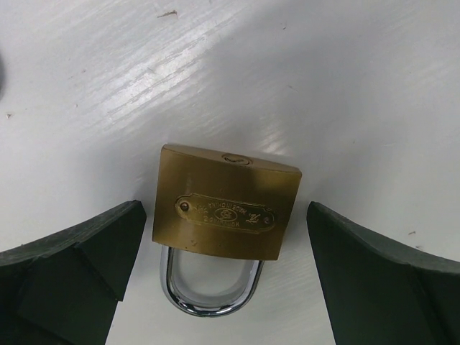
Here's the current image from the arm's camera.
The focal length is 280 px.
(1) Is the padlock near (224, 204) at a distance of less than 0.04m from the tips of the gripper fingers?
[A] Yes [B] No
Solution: A
